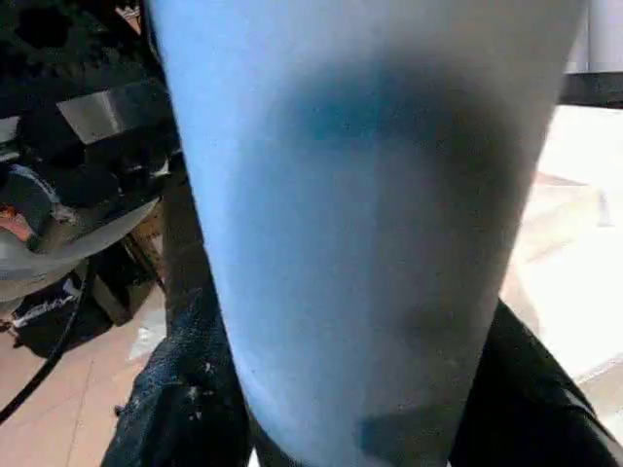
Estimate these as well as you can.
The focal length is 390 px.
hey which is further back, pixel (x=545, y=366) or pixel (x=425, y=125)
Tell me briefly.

I'd go with pixel (x=545, y=366).

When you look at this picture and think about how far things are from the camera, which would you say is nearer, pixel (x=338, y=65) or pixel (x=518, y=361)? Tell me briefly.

Pixel (x=338, y=65) is closer to the camera.

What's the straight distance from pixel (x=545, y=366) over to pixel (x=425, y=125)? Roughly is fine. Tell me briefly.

Best guess: 2 inches.

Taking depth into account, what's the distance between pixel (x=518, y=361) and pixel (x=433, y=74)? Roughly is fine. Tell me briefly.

Estimated: 2 inches.

